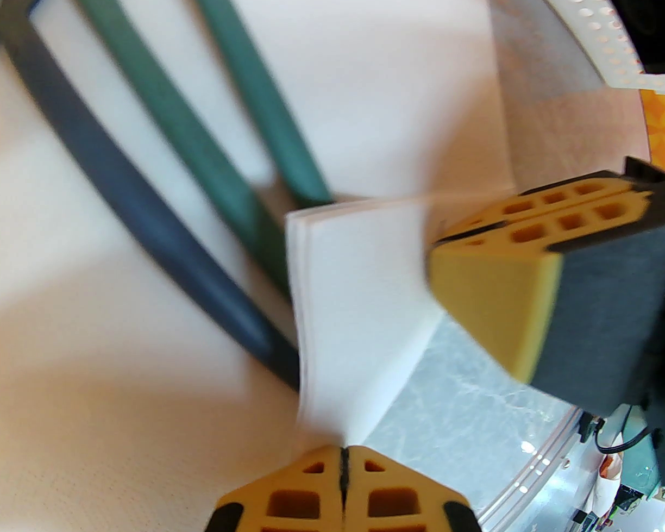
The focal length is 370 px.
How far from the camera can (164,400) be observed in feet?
0.224

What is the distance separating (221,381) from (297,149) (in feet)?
0.174

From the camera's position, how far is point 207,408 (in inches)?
2.90

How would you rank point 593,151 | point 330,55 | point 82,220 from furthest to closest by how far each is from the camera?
point 593,151 → point 330,55 → point 82,220

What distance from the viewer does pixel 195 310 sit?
70 mm

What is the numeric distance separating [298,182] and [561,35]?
0.205 m

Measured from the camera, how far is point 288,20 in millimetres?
71

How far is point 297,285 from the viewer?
0.077 metres

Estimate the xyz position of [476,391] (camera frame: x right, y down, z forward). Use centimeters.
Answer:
(5.6, 4.9, 12.8)

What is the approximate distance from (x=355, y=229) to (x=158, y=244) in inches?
1.69

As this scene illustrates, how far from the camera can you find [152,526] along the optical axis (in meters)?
0.067

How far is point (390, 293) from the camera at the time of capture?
0.305 feet

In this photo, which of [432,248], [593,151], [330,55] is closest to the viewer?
[330,55]

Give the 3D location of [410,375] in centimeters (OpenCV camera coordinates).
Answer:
(2.4, 3.3, 10.6)

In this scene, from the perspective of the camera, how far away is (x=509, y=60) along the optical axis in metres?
0.117

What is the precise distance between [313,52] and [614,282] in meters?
0.085

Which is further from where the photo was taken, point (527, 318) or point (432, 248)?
point (432, 248)

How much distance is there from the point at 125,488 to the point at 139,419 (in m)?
0.022

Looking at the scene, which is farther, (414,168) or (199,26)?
(414,168)

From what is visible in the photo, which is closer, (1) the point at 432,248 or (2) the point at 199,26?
(2) the point at 199,26

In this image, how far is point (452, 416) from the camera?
0.122m

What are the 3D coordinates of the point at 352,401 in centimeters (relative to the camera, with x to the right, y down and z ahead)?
(0.5, 3.6, 9.2)
